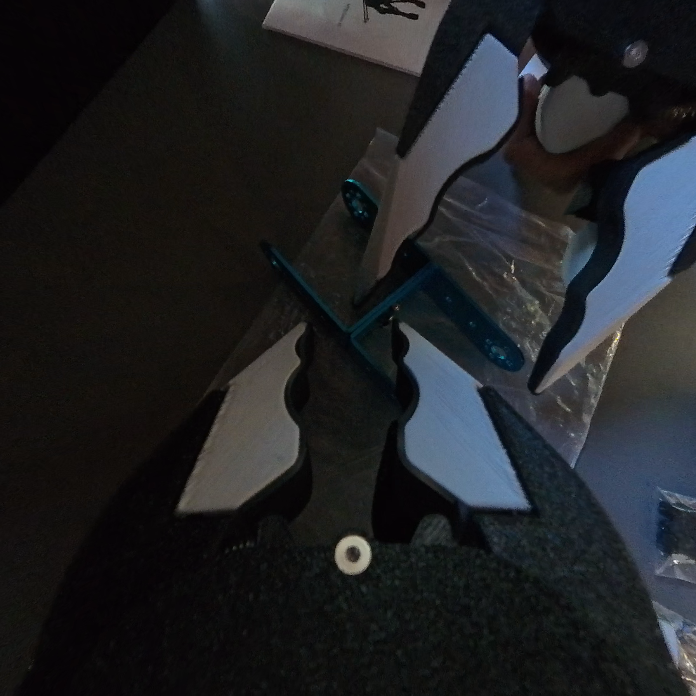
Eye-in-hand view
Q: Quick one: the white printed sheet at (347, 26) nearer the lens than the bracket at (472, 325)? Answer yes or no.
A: no
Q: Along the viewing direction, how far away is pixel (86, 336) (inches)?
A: Approximately 6.2 in.
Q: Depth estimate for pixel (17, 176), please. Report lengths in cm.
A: 17.1 cm or so.
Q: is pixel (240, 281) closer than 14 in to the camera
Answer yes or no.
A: yes
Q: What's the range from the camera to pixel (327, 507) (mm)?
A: Looks like 142 mm.
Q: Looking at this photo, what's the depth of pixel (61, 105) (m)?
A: I'd say 0.176 m.
